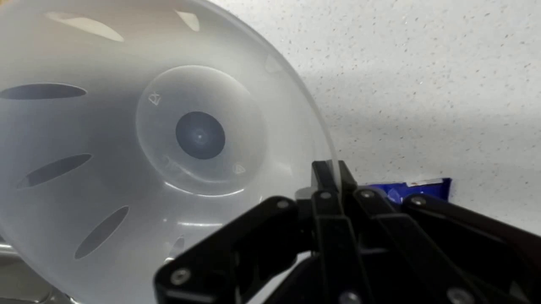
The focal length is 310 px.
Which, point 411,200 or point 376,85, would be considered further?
point 376,85

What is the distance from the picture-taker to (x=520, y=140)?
332mm

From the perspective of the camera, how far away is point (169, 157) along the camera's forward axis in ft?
0.809

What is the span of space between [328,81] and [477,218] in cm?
26.1

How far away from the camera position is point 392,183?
358 mm

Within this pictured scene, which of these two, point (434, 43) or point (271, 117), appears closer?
point (271, 117)

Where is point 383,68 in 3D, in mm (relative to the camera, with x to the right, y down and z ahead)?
(121, -92, 336)

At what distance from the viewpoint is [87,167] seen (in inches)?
8.52

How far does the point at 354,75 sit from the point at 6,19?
291mm

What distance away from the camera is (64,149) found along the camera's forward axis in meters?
0.204

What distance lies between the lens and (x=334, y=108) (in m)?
0.355

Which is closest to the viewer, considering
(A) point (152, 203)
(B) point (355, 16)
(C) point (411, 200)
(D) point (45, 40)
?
(C) point (411, 200)

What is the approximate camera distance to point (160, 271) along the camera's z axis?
8.9cm

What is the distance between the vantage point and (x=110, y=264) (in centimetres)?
20.3

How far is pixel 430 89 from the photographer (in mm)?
334

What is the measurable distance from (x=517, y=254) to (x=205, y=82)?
19.7 cm

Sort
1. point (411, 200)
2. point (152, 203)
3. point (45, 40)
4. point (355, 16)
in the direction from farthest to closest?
point (355, 16) > point (152, 203) > point (45, 40) > point (411, 200)

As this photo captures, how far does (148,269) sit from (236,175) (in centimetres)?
9.0

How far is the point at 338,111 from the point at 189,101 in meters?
0.185

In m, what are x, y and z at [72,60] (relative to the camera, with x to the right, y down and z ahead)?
(-0.122, -0.056, 0.188)

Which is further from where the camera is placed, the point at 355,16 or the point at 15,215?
the point at 355,16

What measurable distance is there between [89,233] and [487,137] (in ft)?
1.253

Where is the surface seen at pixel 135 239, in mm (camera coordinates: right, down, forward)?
(-97, 62, 221)
